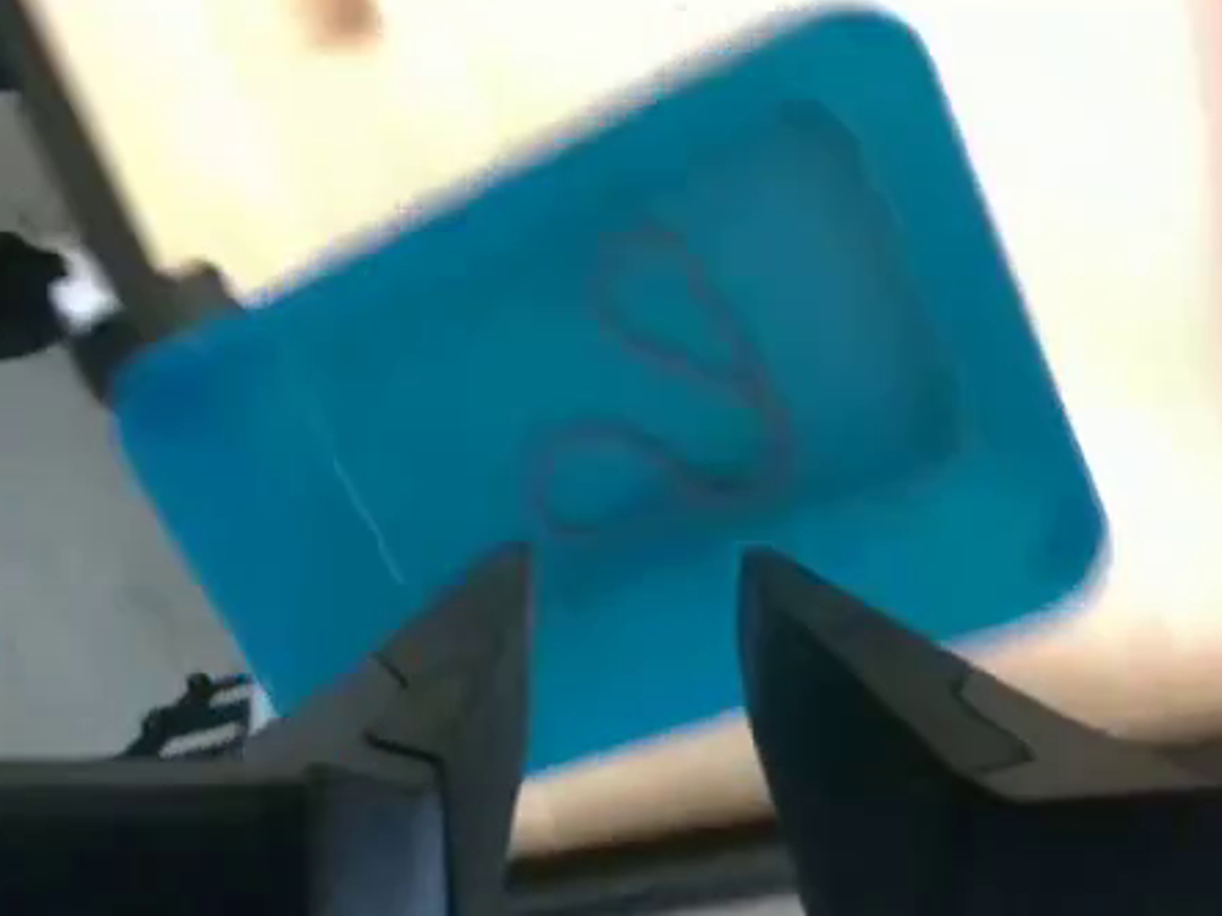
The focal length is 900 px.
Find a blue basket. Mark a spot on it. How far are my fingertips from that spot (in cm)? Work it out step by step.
Where the fingertips would meet: at (643, 577), depth ~ 10.9 cm
Blue basket: at (679, 354), depth ~ 23.7 cm
Ahead = object depth - fingertip depth = 23.7 - 10.9 = 12.8 cm
Right of the fingertips ~ 2.2 cm
Down from the fingertips ~ -3.7 cm
Total distance = sqrt(ahead**2 + right**2 + down**2) = sqrt(12.8**2 + 2.2**2 + (-3.7)**2) = 13.5 cm
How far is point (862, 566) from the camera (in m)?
0.222
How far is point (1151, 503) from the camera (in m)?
0.226
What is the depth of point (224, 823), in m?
0.035
